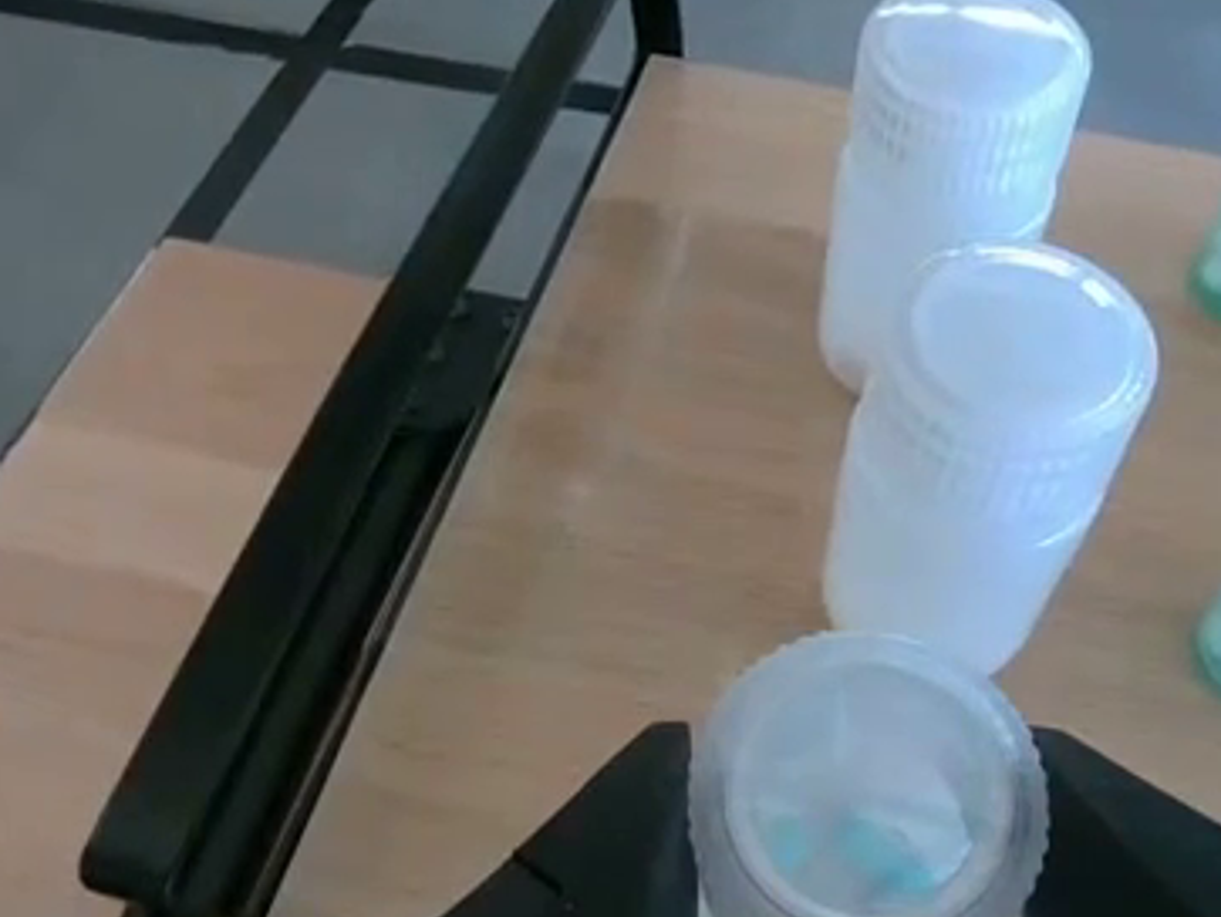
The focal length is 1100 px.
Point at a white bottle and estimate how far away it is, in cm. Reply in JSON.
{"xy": [973, 52], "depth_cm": 14.5}
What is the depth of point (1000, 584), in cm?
14.0
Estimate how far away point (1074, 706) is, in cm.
16.5
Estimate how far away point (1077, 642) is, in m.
0.170
